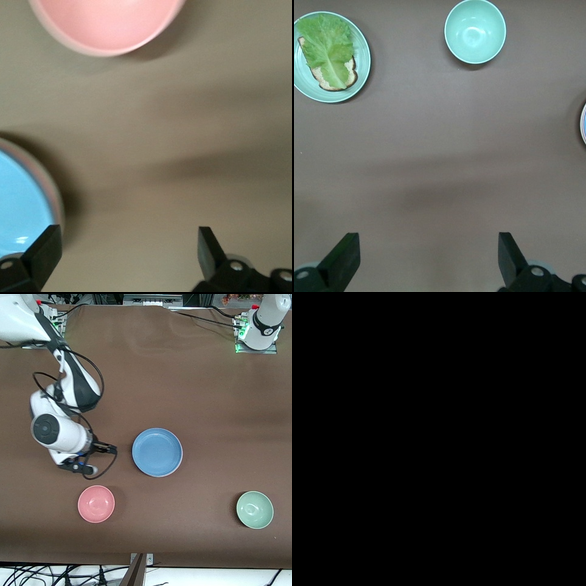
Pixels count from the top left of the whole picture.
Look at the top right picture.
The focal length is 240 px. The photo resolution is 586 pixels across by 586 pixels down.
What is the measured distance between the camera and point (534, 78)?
0.578 meters

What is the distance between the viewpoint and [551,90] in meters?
0.583

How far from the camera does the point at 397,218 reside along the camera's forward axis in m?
0.628

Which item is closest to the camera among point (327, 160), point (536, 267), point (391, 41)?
point (536, 267)

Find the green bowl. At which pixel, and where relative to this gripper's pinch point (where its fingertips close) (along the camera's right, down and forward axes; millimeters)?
[476, 31], offset (92, -333, 387)

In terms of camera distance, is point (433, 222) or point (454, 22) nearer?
point (454, 22)

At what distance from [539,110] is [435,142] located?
10.77 inches

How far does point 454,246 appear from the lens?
2.108ft

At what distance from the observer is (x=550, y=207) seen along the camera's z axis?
62.8 cm

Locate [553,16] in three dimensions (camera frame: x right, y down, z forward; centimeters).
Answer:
(27.1, -30.9, 55.6)

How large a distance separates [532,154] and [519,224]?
0.197 metres

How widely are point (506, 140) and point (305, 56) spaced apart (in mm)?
520

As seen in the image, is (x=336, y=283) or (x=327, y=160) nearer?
(x=336, y=283)

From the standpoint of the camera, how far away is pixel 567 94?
58.5 cm

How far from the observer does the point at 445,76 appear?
0.576 metres

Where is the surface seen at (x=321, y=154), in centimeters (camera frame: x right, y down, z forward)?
(-30.0, 2.2, 60.2)

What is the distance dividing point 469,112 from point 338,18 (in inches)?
14.46

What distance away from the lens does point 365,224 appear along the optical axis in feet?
2.068
